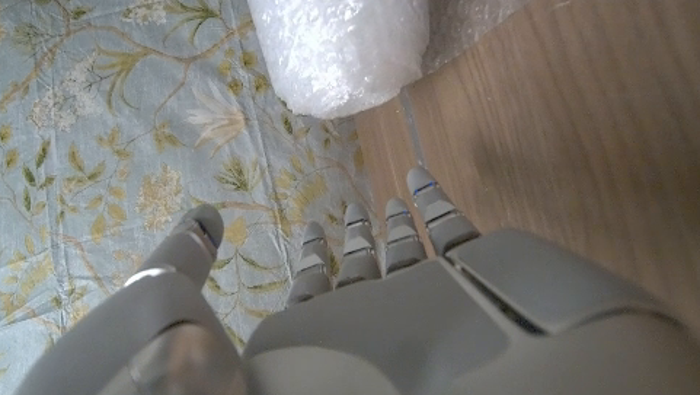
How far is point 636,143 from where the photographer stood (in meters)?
0.123

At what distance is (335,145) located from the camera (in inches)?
21.93

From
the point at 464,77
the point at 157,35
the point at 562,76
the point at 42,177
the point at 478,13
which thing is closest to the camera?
the point at 562,76

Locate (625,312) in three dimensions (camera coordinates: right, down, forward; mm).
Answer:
(43, 17, 58)

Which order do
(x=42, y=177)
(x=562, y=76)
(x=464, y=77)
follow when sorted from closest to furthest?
1. (x=562, y=76)
2. (x=464, y=77)
3. (x=42, y=177)

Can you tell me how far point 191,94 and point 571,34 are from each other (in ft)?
1.724

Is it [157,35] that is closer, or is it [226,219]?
[226,219]

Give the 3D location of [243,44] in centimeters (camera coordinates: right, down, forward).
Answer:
(-18.9, -24.7, 55.2)

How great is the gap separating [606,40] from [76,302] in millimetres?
602

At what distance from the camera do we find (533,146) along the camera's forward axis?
17.0 centimetres

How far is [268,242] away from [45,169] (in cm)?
38.1

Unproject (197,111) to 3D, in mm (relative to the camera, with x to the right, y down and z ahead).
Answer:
(-255, -131, 508)

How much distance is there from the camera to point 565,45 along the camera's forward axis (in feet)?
0.461

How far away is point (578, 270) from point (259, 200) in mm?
471

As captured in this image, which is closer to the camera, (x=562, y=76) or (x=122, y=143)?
(x=562, y=76)

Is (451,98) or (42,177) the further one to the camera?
(42,177)

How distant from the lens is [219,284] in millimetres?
458

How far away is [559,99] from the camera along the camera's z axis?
5.86 inches

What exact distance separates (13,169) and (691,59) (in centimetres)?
74.3

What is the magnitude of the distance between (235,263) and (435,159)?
0.330 m

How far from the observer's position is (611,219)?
0.138 m

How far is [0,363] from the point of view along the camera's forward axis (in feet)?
1.346

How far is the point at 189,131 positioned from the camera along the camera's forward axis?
19.59 inches
